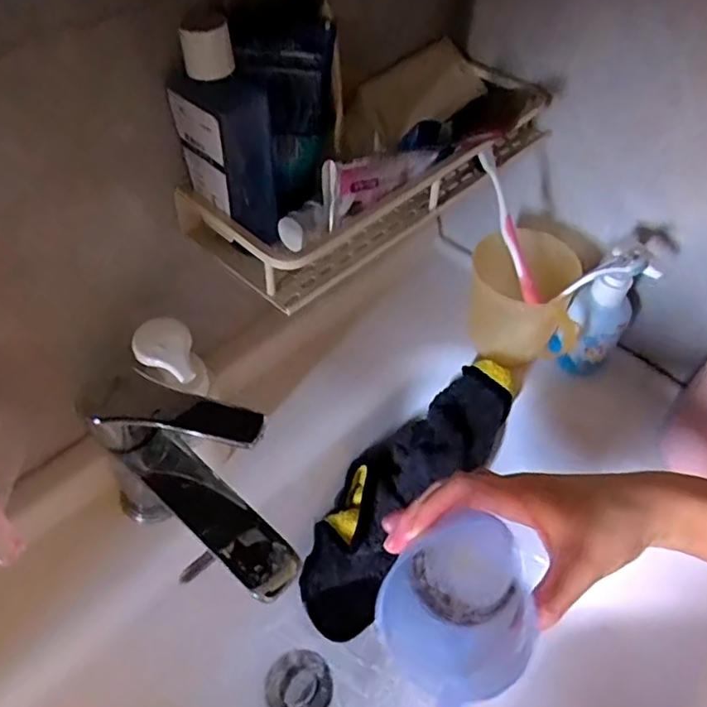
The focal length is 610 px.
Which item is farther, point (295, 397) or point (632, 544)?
point (295, 397)

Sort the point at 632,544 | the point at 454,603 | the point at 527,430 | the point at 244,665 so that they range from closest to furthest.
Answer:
the point at 632,544
the point at 454,603
the point at 244,665
the point at 527,430

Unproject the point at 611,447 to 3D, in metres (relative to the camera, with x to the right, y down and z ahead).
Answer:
(0.236, 0.086, 0.566)

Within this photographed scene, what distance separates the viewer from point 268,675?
53.8 centimetres

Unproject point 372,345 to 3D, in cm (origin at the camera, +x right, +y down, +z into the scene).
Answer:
(1.9, -0.8, 60.8)

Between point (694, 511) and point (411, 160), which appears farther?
point (411, 160)

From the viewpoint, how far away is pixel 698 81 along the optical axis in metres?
0.41

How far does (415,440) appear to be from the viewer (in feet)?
1.88

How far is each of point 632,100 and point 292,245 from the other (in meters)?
0.28

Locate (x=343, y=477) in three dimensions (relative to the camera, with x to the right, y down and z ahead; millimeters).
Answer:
(-9, 120, 597)

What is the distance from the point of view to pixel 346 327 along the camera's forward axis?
0.61 metres

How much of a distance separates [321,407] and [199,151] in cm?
28.9

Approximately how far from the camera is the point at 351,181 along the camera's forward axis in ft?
1.27

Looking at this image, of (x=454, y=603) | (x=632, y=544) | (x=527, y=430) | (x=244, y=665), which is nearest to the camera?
(x=632, y=544)

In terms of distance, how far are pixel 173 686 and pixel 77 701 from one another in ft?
0.24

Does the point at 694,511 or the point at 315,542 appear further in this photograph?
the point at 315,542

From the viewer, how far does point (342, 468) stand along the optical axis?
596 millimetres

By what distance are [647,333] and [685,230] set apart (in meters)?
0.11

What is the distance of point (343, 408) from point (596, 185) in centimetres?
30.0

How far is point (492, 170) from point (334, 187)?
16.2cm

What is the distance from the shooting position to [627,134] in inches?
18.81

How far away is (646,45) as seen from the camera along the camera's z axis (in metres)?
0.41

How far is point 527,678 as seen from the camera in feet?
1.75
